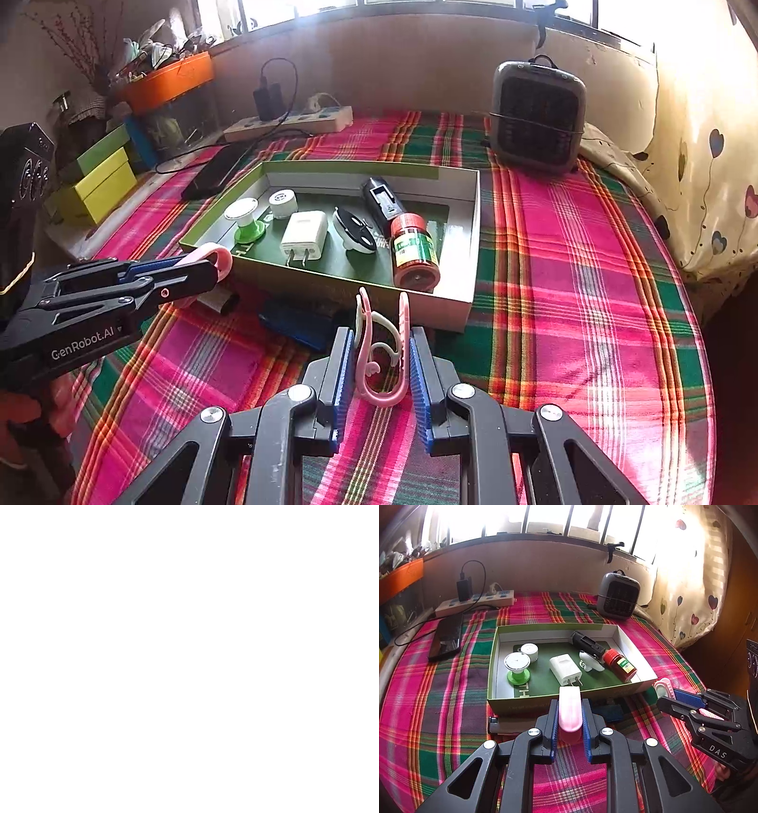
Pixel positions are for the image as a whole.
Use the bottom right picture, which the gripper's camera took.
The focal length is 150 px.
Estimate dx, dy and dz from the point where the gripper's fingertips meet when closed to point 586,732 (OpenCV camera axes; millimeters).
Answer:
(11, 5, -49)

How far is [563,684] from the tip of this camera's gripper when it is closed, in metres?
0.07

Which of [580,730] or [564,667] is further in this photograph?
[564,667]

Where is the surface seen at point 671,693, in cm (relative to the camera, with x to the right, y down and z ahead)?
(12.6, 3.4, 14.4)

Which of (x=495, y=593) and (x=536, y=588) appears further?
(x=536, y=588)

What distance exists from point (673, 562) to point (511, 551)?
0.64 meters

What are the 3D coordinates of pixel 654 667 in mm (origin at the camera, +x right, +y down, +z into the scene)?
(189, 4, 281)

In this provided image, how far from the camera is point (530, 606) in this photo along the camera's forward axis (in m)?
0.37

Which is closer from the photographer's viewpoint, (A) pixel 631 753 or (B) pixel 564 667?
(A) pixel 631 753

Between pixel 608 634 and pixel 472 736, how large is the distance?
0.31 meters

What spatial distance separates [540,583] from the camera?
453 millimetres

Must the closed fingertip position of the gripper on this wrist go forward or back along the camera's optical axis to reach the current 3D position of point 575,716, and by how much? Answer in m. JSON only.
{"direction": "back", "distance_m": 0.028}

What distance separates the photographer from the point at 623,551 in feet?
1.36

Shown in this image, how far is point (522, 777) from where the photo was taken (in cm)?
4.7

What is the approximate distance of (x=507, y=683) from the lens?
19.1 cm

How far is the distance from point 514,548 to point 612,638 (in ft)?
1.38

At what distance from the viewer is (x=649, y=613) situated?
567 mm

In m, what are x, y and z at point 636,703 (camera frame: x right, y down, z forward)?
(0.106, 0.058, 0.208)

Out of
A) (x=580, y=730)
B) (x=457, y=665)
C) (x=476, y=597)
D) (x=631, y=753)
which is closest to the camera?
(x=631, y=753)

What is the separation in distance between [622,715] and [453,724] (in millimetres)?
223

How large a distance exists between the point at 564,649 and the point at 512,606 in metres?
0.23

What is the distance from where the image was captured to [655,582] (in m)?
0.46

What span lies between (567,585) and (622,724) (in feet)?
1.61

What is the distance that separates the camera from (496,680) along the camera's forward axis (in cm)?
19.1

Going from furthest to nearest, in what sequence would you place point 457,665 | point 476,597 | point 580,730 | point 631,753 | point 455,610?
point 476,597 → point 455,610 → point 457,665 → point 580,730 → point 631,753

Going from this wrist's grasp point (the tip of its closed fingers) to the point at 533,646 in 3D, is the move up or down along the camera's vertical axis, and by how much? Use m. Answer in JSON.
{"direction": "up", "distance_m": 0.065}

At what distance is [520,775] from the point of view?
4.8 centimetres
